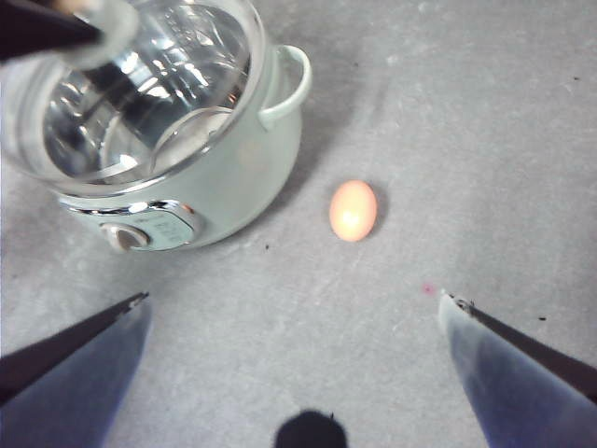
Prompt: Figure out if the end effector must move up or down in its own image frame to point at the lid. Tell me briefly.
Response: Looks like up.

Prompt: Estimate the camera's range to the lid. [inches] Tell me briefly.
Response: Somewhere near 17.2in.

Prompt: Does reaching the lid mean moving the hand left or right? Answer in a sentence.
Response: Pretty sure it's left.

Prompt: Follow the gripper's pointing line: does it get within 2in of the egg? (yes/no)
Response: No.

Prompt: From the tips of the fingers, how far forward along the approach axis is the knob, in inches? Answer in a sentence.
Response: The knob is 8.2in ahead.

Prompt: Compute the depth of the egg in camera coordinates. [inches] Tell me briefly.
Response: Roughly 14.7in from the viewpoint.

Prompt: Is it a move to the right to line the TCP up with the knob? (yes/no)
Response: No.

